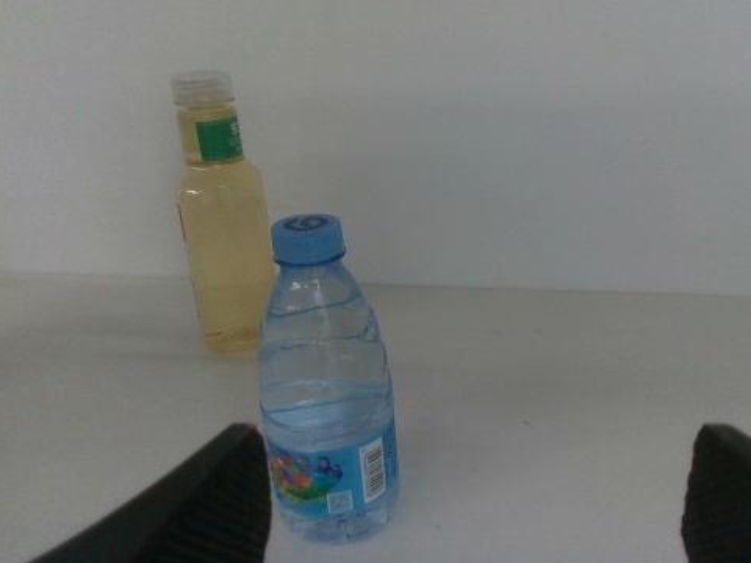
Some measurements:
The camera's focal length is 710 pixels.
the bottle at pixel column 323, row 354 camera distance:
319 millimeters.
left or right the bottle at pixel column 323, row 354:
Left.
